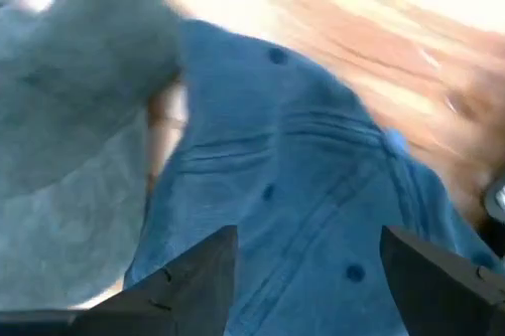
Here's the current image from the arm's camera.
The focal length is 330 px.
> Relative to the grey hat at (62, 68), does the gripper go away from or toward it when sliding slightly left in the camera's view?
toward
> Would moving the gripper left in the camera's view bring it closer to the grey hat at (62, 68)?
yes
